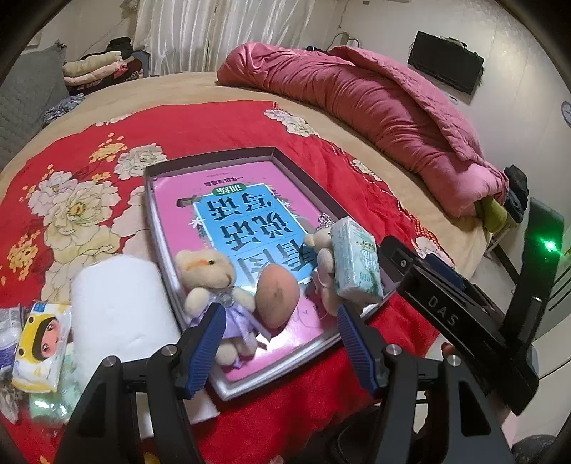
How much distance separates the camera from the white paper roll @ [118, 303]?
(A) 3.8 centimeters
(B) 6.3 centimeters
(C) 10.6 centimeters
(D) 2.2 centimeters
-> C
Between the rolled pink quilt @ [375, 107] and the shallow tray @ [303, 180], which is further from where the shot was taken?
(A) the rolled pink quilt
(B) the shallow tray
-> A
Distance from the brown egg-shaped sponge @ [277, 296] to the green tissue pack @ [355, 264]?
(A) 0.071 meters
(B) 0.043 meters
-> A
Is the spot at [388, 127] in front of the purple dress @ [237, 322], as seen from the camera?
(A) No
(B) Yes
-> A
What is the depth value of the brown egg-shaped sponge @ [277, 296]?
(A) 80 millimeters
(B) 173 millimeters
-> B
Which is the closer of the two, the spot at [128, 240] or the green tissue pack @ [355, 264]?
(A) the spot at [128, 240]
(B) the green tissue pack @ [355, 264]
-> B
